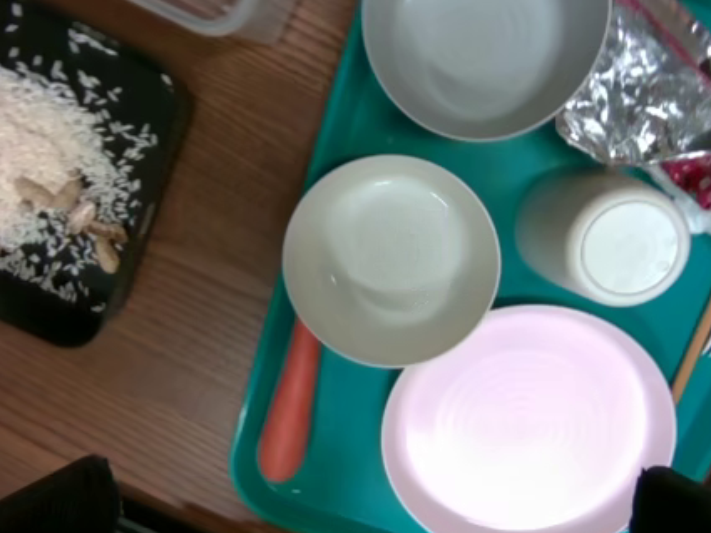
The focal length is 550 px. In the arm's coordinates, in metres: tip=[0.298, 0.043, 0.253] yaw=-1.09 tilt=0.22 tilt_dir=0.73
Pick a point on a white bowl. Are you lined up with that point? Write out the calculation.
White bowl: at (392, 254)
Where the gripper would land: (398, 254)
Error right in the picture ≈ -0.004 m
Error up in the picture ≈ 0.000 m
Picture right, in the arm's axes = (cos(yaw), sin(yaw)) = (cos(-1.09), sin(-1.09)) = (0.462, -0.887)
Picture up, in the arm's axes = (-sin(yaw), cos(yaw)) = (0.887, 0.462)
Move = error right × picture right + error up × picture up = -0.004 × (0.462, -0.887) + 0.000 × (0.887, 0.462) = (-0.002, 0.004) m
Target = tip + move = (0.298, 0.043) + (-0.002, 0.004) = (0.296, 0.047) m
Distance to move = √((-0.002)² + 0.004²) = 0.004 m
Lined up (within 0.02 m)? 0.004 < 0.02, so yes
